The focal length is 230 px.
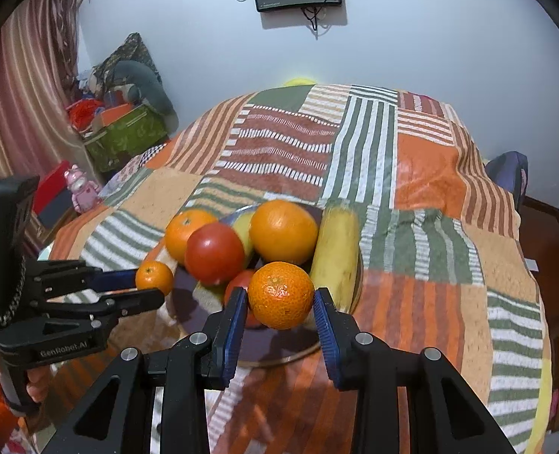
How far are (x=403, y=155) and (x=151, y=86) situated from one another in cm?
148.3

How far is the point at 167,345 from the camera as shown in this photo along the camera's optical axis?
18.1cm

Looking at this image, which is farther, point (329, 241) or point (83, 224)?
point (83, 224)

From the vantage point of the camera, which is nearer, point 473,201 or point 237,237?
point 237,237

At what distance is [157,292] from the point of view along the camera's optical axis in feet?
0.52

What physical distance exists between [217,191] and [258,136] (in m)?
0.13

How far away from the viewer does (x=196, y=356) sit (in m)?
0.06

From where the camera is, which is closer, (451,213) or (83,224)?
(451,213)

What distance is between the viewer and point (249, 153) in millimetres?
388

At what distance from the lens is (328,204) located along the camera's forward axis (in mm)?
305

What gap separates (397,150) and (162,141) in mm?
1597

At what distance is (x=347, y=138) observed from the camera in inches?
14.34

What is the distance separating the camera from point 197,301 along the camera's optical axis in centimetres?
21.0

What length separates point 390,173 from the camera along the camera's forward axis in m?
0.31

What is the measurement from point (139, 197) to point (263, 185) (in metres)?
0.22

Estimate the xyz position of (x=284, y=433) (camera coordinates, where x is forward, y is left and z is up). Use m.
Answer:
(0.116, -0.004, -0.144)

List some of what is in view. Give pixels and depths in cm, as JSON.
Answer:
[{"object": "pink toy", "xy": [81, 188], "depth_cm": 66.9}, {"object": "plate", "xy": [195, 316], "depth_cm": 19.9}]

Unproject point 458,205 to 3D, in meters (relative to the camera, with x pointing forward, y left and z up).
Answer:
(0.257, -0.253, 0.033)
